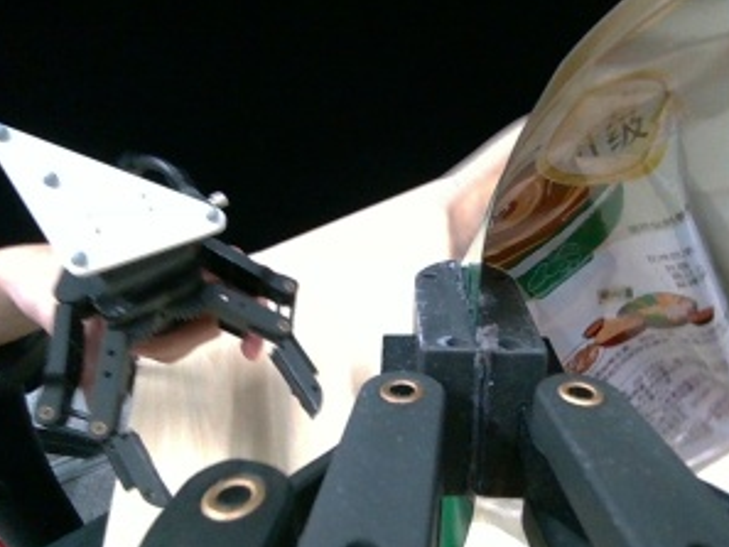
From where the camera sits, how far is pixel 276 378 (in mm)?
382

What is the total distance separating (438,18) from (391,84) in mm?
151

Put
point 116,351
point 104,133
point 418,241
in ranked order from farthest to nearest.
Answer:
1. point 104,133
2. point 418,241
3. point 116,351

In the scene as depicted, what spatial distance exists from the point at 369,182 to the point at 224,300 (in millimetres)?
894

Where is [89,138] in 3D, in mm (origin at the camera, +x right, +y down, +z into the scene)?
(-503, -249, 1017)

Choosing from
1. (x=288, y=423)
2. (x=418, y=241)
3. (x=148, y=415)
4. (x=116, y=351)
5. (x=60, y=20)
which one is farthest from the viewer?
(x=60, y=20)

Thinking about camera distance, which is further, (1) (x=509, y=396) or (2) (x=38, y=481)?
(2) (x=38, y=481)

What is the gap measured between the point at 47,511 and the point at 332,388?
343 mm

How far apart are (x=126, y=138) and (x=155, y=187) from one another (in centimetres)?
89.2

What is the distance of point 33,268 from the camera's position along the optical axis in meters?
0.324

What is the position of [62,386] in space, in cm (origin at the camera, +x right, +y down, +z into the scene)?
(-13.2, 4.9, 24.5)

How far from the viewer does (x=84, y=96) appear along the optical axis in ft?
3.215

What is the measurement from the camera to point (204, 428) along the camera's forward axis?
0.368 m

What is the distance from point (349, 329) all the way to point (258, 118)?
0.748 metres

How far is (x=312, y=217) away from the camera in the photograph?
45.48 inches

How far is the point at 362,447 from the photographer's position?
0.198 ft

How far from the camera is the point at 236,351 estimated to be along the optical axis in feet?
1.392

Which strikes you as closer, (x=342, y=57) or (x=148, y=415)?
(x=148, y=415)

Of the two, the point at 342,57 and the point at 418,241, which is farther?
the point at 342,57

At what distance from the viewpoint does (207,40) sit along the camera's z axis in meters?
0.960

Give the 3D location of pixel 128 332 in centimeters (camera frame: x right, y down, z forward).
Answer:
(-11.1, 2.8, 26.4)

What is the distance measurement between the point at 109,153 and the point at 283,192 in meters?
0.328

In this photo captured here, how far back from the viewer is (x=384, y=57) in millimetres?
1019
